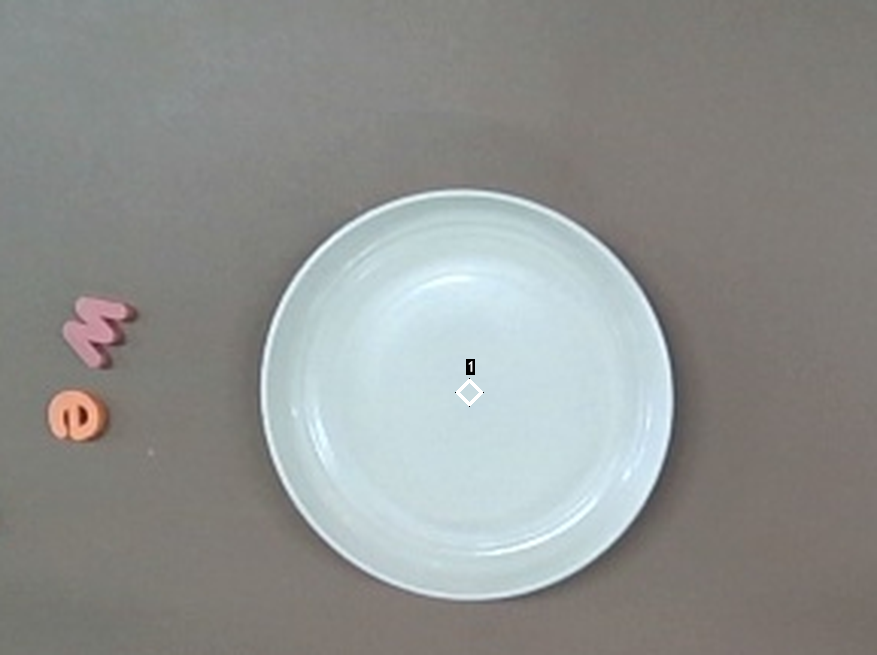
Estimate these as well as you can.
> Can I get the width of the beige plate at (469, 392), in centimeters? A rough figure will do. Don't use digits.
Twenty centimetres
